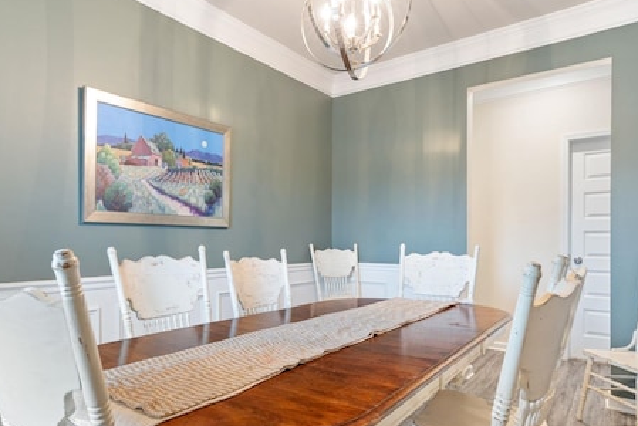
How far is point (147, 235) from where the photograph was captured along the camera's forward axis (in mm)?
2604

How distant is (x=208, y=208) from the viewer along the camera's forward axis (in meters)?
3.00

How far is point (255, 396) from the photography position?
0.92m

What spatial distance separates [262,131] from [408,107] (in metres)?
1.38

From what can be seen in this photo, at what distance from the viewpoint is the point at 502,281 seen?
458 cm

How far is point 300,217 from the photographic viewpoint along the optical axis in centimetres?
389

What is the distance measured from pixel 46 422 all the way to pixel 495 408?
0.80 metres

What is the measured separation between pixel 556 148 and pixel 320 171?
2.37 metres

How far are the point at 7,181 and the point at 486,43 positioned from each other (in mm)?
3481

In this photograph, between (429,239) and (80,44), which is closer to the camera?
(80,44)

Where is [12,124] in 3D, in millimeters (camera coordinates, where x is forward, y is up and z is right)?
(2032, 436, -1519)

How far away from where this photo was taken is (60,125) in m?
2.22

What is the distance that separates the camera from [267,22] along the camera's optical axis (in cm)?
328

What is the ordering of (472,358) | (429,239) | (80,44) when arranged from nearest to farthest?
(472,358)
(80,44)
(429,239)

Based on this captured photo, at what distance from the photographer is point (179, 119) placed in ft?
9.24

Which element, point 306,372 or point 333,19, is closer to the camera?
point 306,372

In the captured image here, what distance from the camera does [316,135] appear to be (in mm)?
4154

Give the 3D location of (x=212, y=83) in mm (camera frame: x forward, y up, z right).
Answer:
(3102, 948, -789)

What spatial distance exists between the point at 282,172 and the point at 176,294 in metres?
2.01

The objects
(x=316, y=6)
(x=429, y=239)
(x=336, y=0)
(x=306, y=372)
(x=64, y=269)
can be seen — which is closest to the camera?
(x=64, y=269)

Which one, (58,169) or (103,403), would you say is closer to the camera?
(103,403)

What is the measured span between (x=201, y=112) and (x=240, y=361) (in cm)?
224

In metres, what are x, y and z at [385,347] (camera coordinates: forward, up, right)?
(1.39, -0.45, 0.22)
